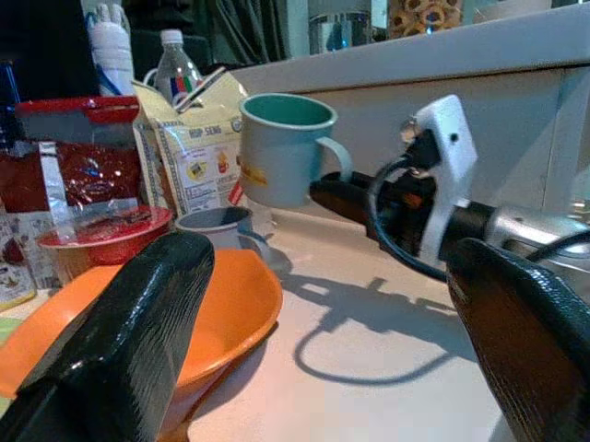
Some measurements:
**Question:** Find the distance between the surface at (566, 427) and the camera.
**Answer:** 61 mm

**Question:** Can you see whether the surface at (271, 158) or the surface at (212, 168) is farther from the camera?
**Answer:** The surface at (212, 168)

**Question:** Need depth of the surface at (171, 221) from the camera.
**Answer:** 402 mm

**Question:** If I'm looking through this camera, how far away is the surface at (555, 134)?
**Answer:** 304 mm

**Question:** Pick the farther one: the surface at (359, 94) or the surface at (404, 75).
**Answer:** The surface at (359, 94)

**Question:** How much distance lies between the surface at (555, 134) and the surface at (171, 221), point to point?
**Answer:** 366 mm

